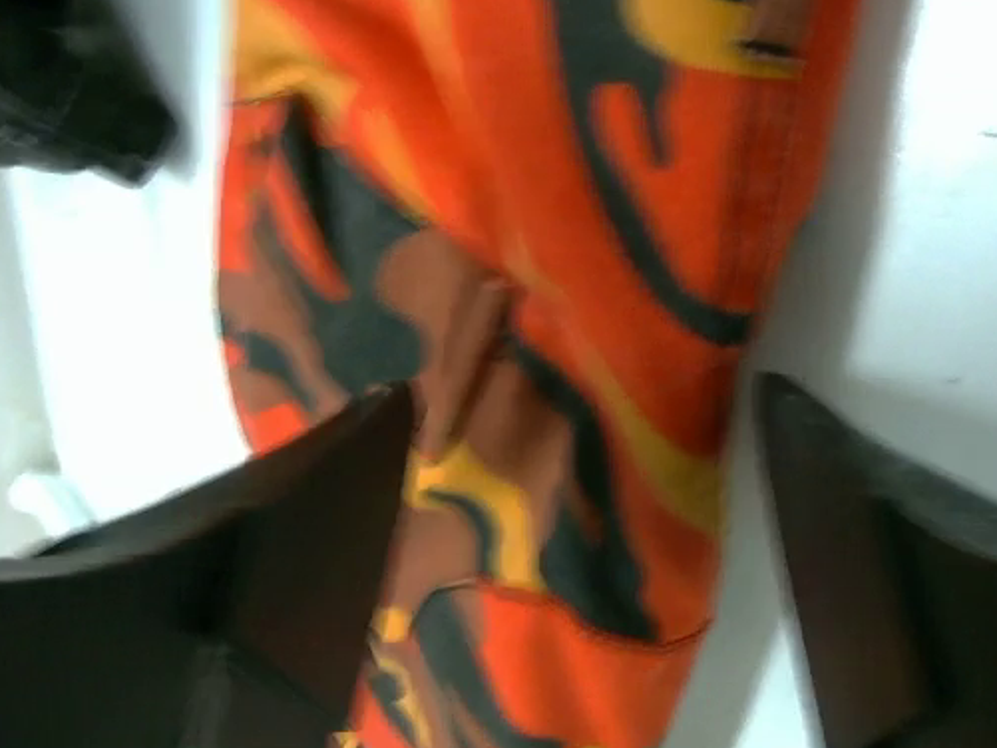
The fingertips would draw even with the orange camouflage cloth trousers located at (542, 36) after a forward move of 3.8 cm.
To be in line with the orange camouflage cloth trousers, the fingertips should slide 0.7 cm to the left.
